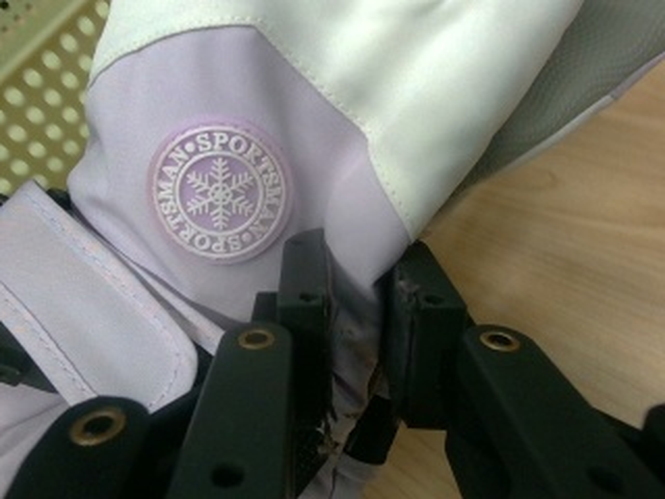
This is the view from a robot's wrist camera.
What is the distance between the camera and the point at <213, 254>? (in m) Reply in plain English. 0.087 metres or so.
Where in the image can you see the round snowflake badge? <221, 192>
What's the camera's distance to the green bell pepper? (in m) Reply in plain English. I can't find the green bell pepper in this picture.
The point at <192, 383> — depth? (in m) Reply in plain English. The depth is 0.078 metres.
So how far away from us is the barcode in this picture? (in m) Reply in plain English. The camera can't see the barcode from here.
